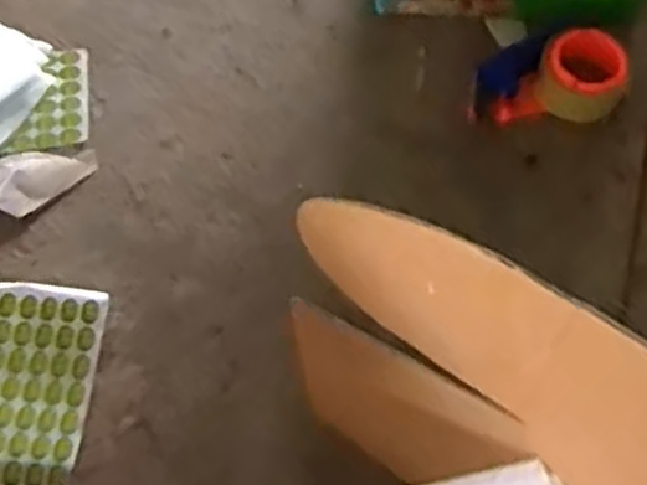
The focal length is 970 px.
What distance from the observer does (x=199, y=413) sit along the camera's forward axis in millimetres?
852

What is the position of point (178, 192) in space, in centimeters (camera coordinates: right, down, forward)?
(-14.1, -4.8, 93.8)

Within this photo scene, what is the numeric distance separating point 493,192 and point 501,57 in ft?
0.436

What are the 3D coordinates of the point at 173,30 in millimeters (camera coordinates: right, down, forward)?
(-159, -224, 1022)

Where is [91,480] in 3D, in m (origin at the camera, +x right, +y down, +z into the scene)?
(-0.200, 0.205, 0.835)

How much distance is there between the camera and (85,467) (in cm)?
83.8

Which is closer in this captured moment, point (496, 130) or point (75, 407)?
point (75, 407)

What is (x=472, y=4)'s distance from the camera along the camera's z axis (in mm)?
974

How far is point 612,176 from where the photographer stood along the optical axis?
0.928 m

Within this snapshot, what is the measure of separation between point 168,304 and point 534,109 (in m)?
0.405

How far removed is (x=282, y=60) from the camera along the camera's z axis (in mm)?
992

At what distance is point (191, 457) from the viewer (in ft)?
2.758

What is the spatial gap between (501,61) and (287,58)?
0.217m

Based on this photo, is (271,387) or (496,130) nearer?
(271,387)

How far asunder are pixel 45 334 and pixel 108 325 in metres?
0.056

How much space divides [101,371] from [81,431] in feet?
0.179

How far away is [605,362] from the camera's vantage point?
30.4 cm

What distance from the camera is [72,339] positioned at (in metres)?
0.866

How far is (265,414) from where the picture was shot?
2.783 feet

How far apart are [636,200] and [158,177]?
1.505ft
